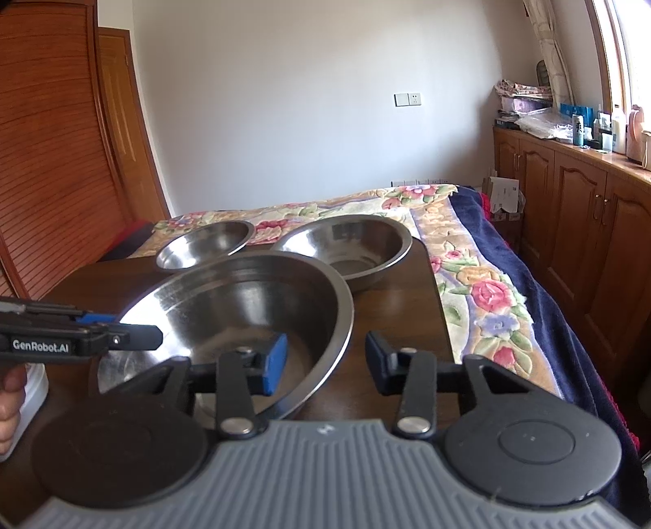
Comparing how far the spot at column 258, row 374 and the spot at column 116, row 182 are from the camera, the nearer is the spot at column 258, row 374.
The spot at column 211, row 103 lies at roughly 5.8 ft from the camera.
The picture puts the spot at column 337, row 119 at a depth of 5.8 ft.
Looking through the camera, the spot at column 407, row 81 is about 5.2 ft away.
The distance between the lens and the spot at column 146, row 175 is 6.2 ft.
The actual distance between the spot at column 337, row 119 and the spot at column 258, row 374 is close to 6.4 ft.
